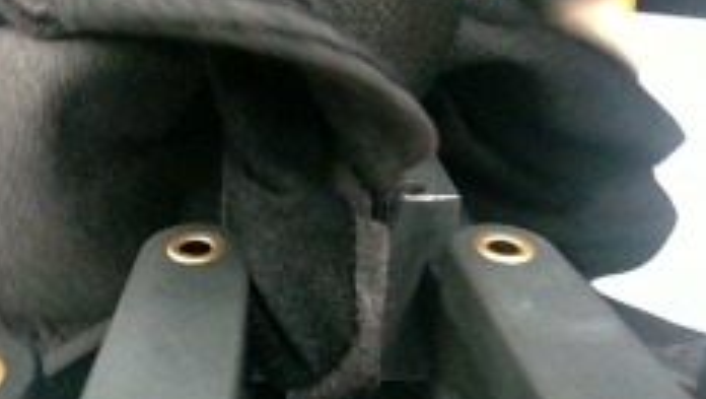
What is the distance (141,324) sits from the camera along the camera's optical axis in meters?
0.07

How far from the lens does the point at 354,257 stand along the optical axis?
88mm

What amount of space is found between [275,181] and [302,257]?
11 mm

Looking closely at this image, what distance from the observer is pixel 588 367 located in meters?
0.06

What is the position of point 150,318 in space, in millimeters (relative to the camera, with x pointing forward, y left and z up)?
(70, 22, -13)

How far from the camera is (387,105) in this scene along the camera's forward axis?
0.08m

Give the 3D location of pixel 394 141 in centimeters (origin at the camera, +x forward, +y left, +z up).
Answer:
(8.3, -0.5, 0.7)

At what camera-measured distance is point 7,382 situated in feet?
0.20

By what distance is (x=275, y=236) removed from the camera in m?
0.09

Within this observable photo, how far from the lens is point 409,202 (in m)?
0.09

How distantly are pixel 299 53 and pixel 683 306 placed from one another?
260 millimetres

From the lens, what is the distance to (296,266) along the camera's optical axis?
3.40 inches

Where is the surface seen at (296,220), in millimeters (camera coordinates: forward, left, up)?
(87, 8, -3)

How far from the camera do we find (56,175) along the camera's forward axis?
0.286 feet
